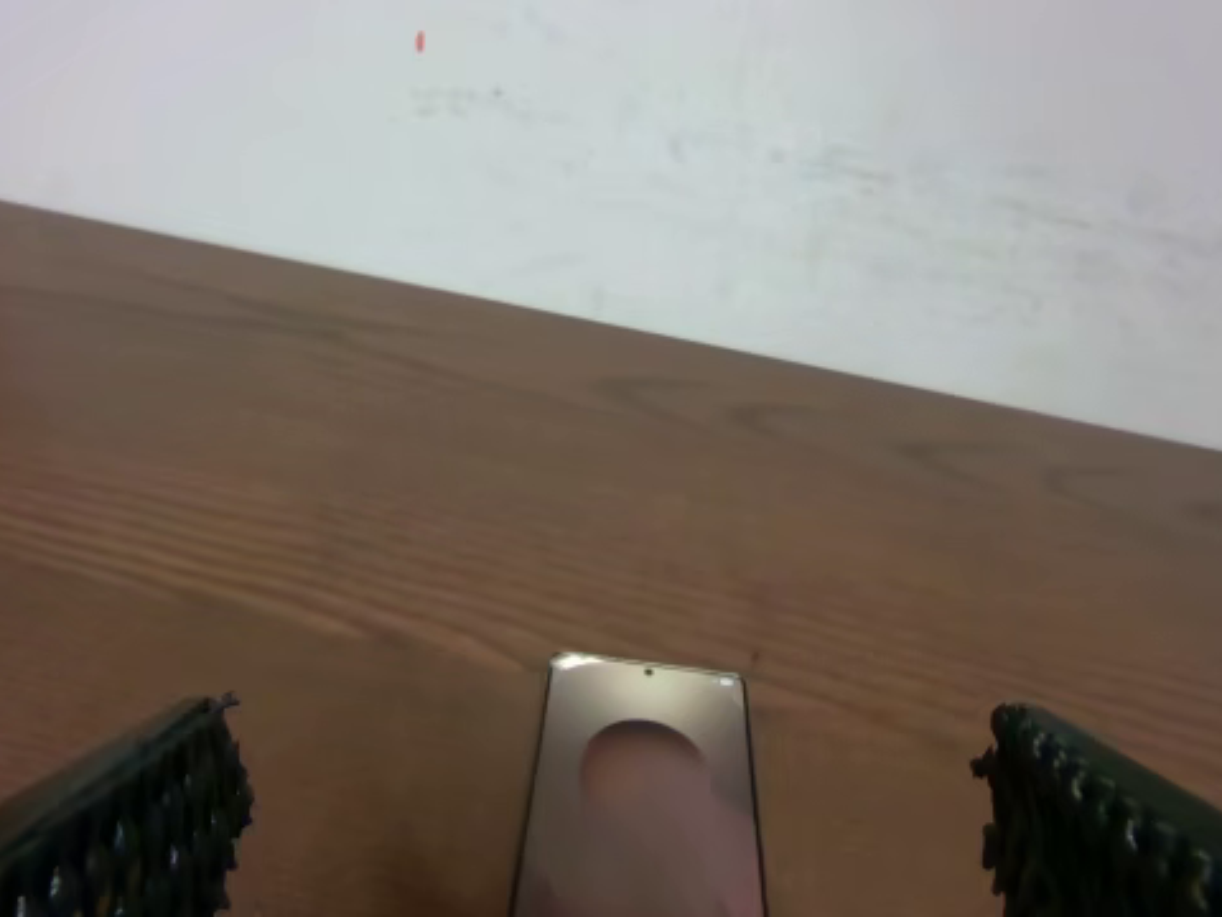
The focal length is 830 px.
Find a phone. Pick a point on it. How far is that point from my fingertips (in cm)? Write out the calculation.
Where the fingertips would meet: pixel (626, 752), depth ≈ 9.5 cm
Phone: pixel (642, 813), depth ≈ 27.5 cm
Forward = object depth - fingertip depth = 27.5 - 9.5 = 18.0 cm
Right of the fingertips ≈ 0.4 cm
Down from the fingertips ≈ 8.4 cm
Straight-line distance = sqrt(forward^2 + right^2 + down^2) = sqrt(18.0^2 + 0.4^2 + 8.4^2) = 19.9 cm
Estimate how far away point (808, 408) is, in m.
0.548
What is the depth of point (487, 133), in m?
0.557
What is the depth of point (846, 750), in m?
0.313
